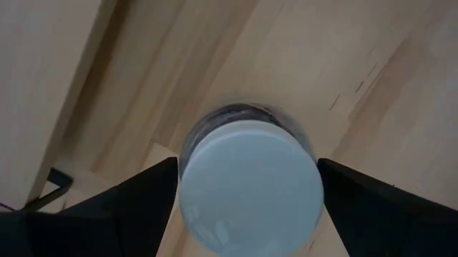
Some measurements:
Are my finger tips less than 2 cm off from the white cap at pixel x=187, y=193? No.
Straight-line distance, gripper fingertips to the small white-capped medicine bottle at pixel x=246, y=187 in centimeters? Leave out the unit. 2.9
